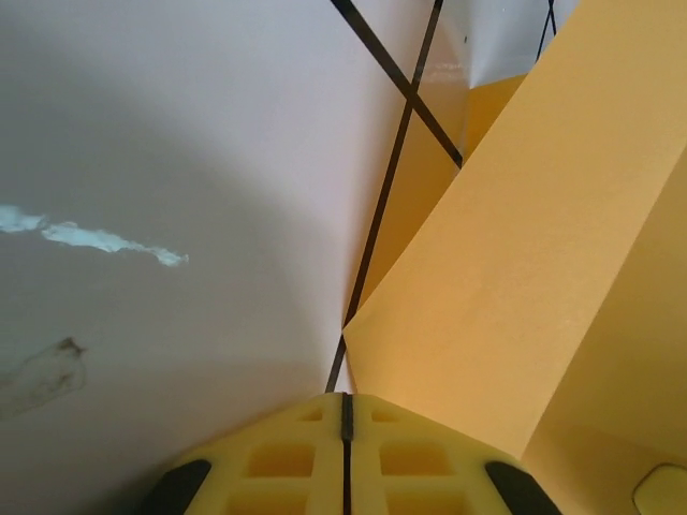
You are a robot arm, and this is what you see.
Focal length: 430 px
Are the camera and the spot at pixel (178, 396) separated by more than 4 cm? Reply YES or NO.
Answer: YES.
